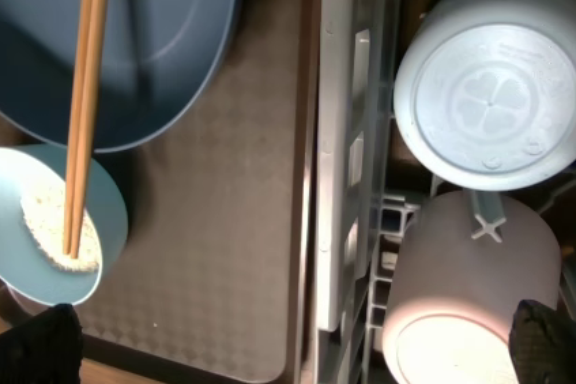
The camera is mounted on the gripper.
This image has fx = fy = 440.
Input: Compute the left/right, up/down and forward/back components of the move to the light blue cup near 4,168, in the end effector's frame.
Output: 19.5 centimeters left / 4.8 centimeters down / 20.4 centimeters forward
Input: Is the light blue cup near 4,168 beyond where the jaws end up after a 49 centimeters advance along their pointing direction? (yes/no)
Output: no
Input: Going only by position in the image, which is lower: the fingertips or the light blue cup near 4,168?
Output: the fingertips
